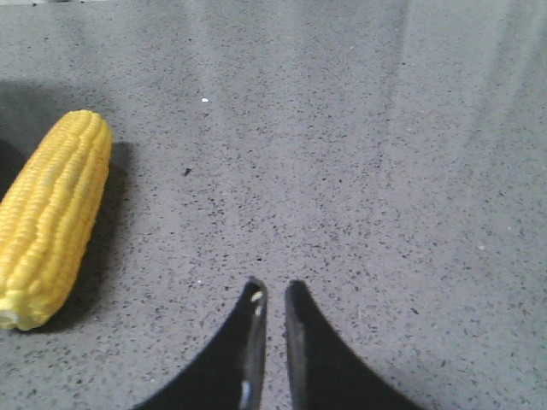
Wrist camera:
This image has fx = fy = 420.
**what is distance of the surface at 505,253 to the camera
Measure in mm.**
254 millimeters

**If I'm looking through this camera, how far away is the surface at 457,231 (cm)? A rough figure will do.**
27 centimeters

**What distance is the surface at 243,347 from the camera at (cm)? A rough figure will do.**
8 centimeters

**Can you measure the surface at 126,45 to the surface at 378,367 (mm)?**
433 millimeters

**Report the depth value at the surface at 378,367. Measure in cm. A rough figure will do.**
21 centimeters

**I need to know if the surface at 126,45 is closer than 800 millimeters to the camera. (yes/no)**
yes

